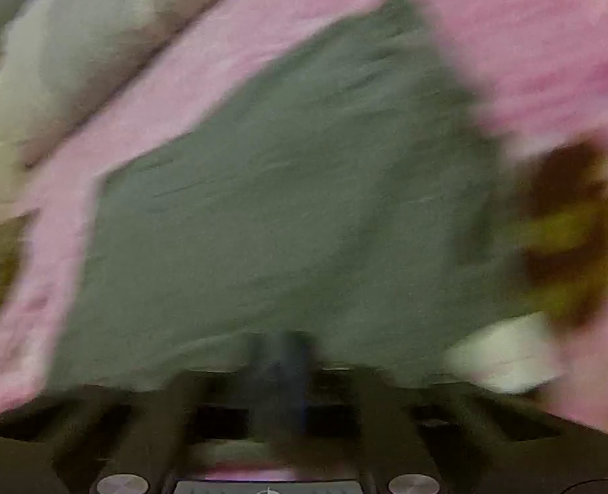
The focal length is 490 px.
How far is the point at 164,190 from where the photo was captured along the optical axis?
306 millimetres

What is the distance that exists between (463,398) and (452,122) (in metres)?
0.127

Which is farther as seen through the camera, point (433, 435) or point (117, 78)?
point (117, 78)

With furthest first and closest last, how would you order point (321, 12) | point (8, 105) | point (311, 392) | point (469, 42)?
point (8, 105) → point (321, 12) → point (469, 42) → point (311, 392)

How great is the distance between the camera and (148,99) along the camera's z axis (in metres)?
0.621

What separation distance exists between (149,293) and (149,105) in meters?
0.404

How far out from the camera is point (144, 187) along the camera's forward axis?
331 millimetres

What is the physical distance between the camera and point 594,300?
0.114m

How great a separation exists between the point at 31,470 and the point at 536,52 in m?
0.205

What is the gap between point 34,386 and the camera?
376mm

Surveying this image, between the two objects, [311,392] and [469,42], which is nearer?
[311,392]

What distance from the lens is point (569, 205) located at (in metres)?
0.133

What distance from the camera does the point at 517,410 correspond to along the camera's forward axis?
0.077 m

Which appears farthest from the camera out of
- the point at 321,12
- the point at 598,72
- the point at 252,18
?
the point at 252,18

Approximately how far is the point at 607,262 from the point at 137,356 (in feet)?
0.686

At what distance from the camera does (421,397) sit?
0.086m

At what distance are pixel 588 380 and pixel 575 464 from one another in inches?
2.15

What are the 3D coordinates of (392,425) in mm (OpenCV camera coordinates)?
(14, 28, 75)

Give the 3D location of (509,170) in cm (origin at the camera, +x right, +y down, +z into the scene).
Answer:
(6.9, -2.5, 15.7)

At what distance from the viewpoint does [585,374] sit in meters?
0.106

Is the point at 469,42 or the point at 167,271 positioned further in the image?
the point at 167,271

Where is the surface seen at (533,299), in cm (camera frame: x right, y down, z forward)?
(6.4, 1.5, 12.8)
